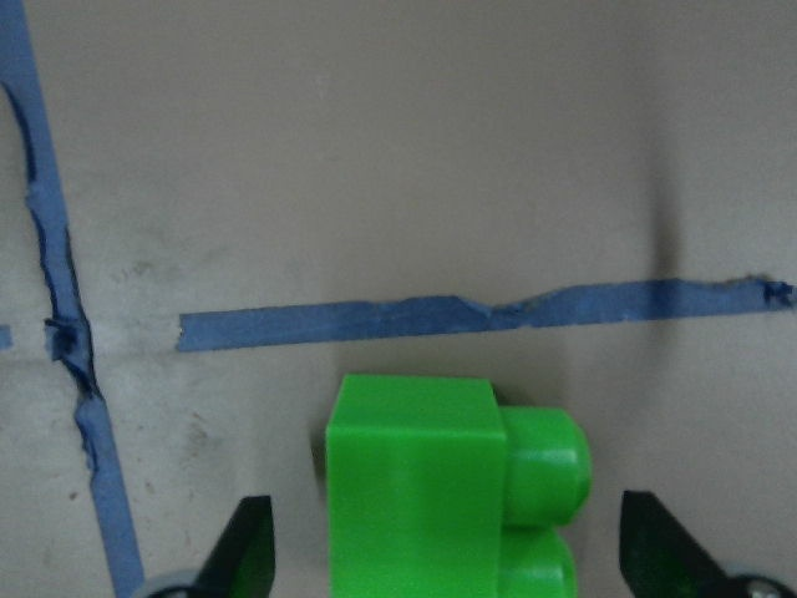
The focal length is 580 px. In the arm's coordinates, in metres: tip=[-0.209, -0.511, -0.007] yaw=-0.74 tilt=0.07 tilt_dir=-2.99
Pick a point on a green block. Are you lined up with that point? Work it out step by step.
Green block: at (436, 491)
Spot straight below the gripper: (443, 507)
Offset right in the picture: about -0.002 m
Offset up in the picture: about 0.024 m
Picture right, in the arm's axes = (cos(yaw), sin(yaw)) = (cos(-0.74), sin(-0.74)) = (0.738, -0.674)
Picture up, in the arm's axes = (-sin(yaw), cos(yaw)) = (0.674, 0.738)
Move = offset right * picture right + offset up * picture up = -0.002 * (0.738, -0.674) + 0.024 * (0.674, 0.738) = (0.015, 0.019) m
New position = tip + move = (-0.209, -0.511) + (0.015, 0.019) = (-0.194, -0.492) m
Distance to move = sqrt(0.015^2 + 0.019^2) = 0.024 m
Lined up (within 0.02 m)? 0.024 >= 0.02, so no
